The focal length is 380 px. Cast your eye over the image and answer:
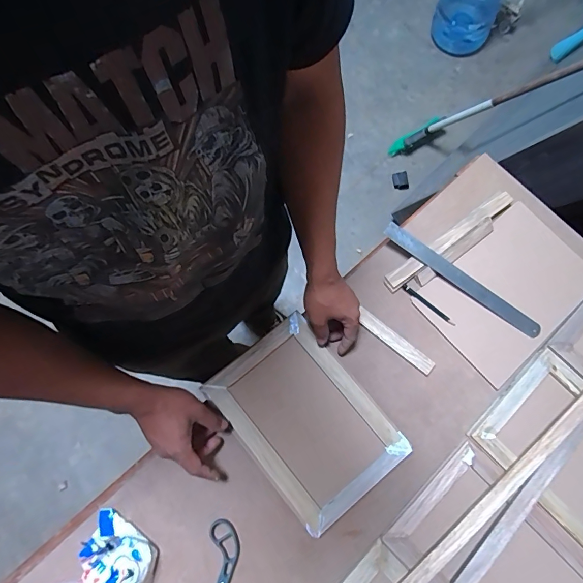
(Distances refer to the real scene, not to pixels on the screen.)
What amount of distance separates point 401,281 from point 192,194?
17.98 inches

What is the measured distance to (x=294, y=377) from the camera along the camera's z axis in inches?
25.12

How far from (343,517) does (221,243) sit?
47.2 cm

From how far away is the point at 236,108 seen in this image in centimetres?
27.7

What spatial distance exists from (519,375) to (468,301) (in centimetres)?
15.1

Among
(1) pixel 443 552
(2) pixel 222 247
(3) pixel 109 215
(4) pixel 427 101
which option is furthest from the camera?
(4) pixel 427 101

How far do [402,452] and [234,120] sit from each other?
52.8 centimetres

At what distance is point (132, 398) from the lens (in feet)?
1.639

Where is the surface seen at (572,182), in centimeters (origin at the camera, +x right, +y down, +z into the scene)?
(62.0, -23.8, 78.3)

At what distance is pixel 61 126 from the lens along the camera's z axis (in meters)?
0.223

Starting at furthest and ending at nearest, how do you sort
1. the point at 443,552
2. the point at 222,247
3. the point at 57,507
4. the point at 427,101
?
the point at 427,101 > the point at 57,507 > the point at 443,552 > the point at 222,247

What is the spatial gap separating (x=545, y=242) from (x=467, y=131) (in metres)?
1.098

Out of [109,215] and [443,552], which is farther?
[443,552]

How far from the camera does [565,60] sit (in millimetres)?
1540

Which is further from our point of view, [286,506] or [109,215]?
[286,506]

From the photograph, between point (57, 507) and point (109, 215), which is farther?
point (57, 507)

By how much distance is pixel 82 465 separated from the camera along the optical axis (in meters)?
1.368

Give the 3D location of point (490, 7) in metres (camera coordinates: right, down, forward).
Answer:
(0.886, -1.247, 1.659)

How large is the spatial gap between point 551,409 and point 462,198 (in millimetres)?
412

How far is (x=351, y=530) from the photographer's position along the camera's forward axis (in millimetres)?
560

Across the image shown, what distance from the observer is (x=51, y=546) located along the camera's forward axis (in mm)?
597

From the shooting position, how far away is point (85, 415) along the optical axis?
58.13 inches

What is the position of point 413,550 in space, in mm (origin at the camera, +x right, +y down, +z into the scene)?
(187, 394, 537)
